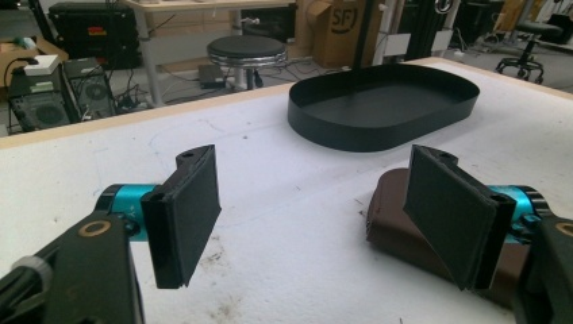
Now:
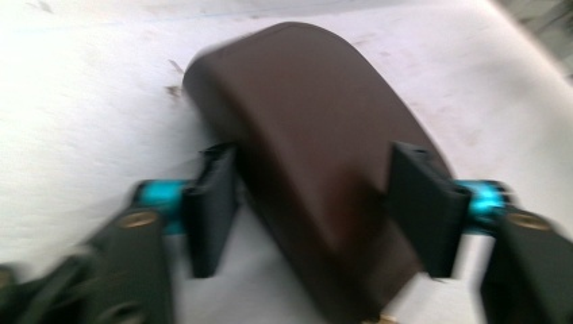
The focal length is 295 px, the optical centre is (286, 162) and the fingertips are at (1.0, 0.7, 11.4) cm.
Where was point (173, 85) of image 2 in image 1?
[361, 210]
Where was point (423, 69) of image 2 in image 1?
[510, 168]
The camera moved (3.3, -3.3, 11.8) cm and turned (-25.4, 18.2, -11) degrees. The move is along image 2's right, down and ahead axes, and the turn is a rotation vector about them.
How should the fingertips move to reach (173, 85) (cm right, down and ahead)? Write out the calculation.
Match in image 1: (361, 210)
Lens distortion: small
Corrected for the turn = (361, 210) rotated by (25.4, -18.2, 11) degrees = (268, 81)
Shift in x = 268 − 173 = 95 px
Pixels from centre = 268 − 286 = -18 px
Depth = (focal length × move right − pixels from centre × move ahead) / shift = (295 × 3.3 − (-18) × 11.8) / 95 = (973.5 − (-212.4)) / 95 = 1185.9 / 95 = 12.5 cm
Right of the camera = (x − centre x) × depth / focal length = (173 − 286) × 12.5 / 295 = -4.8 cm
Down from the camera = (y − centre y) × depth / focal length = (85 − 162) × 12.5 / 295 = -3.3 cm
From the fingertips = (right, down, depth) − fingertips = (-4.8, -3.3, 12.5) − (1.0, 0.7, 11.4) = (-5.8, -4.0, 1.1) cm
Is that point where the fingertips would close? no
